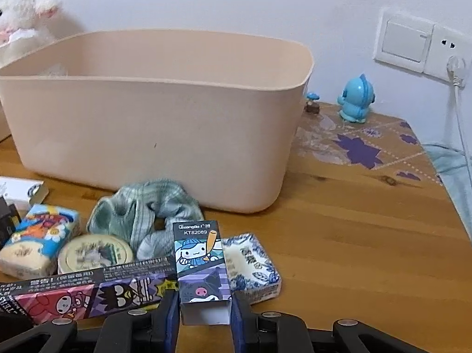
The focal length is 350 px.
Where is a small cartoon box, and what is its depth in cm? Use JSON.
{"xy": [202, 269], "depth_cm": 14.4}
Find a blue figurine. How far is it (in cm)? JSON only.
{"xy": [355, 98], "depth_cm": 43.8}
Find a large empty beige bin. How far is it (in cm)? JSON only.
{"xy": [158, 117], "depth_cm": 23.7}
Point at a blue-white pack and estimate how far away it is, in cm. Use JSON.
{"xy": [251, 265], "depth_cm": 22.5}
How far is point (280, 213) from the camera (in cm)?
30.3
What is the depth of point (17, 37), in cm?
41.2
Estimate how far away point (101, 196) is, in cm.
31.8
